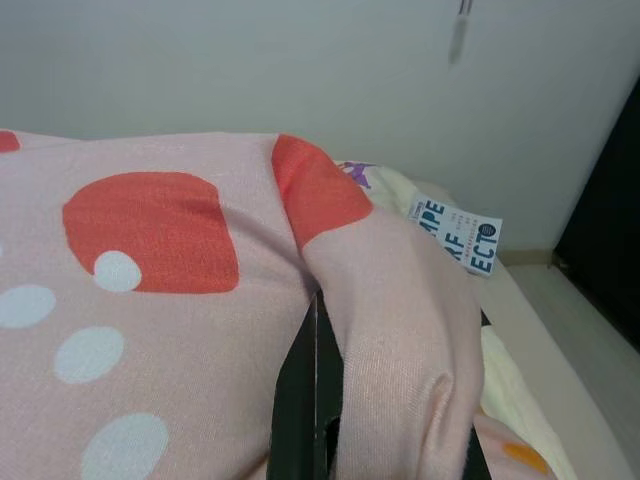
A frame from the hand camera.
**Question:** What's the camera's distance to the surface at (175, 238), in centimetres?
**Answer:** 11.0

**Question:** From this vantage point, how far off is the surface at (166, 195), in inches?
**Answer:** 4.6

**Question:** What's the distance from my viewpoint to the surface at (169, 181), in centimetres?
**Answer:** 12.2

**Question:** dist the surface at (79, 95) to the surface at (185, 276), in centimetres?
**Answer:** 105.6

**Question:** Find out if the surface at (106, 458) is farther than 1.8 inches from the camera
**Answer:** yep

